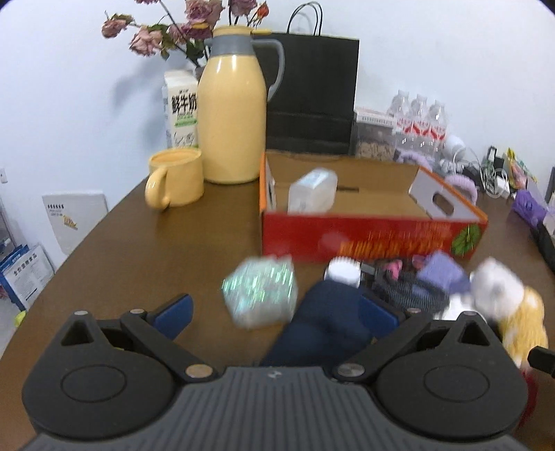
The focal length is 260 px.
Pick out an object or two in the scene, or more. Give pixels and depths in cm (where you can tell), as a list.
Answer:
- red cardboard box [374, 239]: 28.5 cm
- dark blue case [325, 323]: 20.2 cm
- dark mesh holder [409, 291]
- clear plastic container [312, 190]
- glittery packet [260, 295]: 20.2 cm
- yellow thermos [232, 115]: 43.2 cm

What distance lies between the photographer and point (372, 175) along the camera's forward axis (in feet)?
1.571

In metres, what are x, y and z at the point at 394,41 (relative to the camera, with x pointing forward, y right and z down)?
(0.516, 0.329, -0.527)

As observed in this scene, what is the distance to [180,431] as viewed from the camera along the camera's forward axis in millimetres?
37

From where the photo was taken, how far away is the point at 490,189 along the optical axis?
60.3cm

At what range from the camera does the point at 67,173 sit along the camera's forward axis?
0.761m

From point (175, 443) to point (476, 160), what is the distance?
3.286 feet

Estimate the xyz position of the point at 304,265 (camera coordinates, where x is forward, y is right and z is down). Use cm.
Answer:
(30.2, 3.3, 4.0)

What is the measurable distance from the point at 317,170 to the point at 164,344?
357 millimetres

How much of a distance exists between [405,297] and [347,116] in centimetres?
47.4

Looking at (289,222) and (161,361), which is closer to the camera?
(161,361)

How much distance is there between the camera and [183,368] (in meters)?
0.060

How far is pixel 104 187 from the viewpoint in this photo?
796 millimetres

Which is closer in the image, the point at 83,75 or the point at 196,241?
the point at 196,241

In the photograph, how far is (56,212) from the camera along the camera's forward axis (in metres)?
0.849

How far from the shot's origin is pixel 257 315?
0.207 meters

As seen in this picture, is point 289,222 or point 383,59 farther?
point 383,59

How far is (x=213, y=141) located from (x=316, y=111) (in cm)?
25.8
